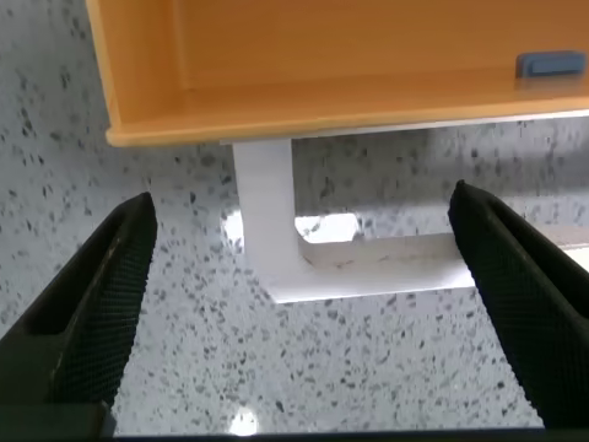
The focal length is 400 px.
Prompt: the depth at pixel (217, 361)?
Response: It's about 17.2 cm away.

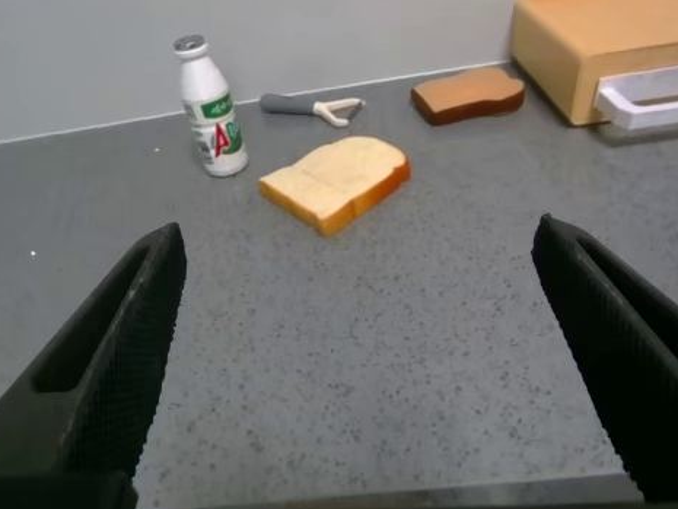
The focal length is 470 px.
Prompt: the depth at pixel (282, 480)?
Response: It's about 27.0 cm away.

